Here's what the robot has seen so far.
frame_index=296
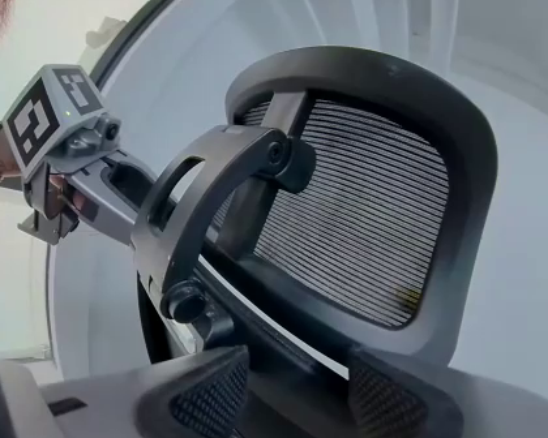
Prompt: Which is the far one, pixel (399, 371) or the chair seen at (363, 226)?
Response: The chair seen at (363, 226)

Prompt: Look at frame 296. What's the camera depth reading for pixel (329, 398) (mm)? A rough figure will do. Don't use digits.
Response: Sixty-eight millimetres

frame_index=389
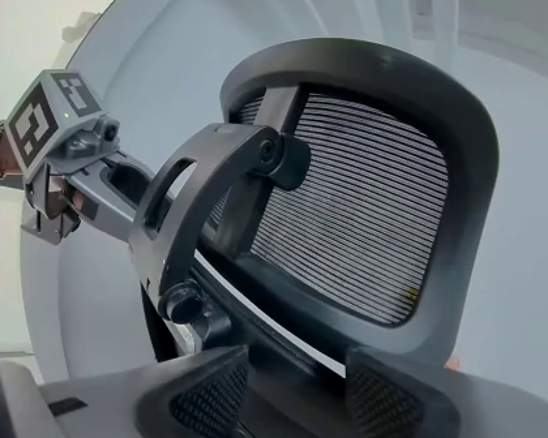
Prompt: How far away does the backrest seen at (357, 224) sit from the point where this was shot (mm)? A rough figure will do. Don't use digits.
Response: One hundred two millimetres

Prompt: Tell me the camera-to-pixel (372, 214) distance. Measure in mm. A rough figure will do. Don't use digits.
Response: Ninety-nine millimetres

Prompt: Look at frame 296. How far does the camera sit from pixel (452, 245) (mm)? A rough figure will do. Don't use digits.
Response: Eighty-two millimetres

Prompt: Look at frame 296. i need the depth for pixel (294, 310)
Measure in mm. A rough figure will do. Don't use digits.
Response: Ninety-six millimetres

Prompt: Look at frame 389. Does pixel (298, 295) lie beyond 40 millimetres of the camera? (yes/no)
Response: Yes

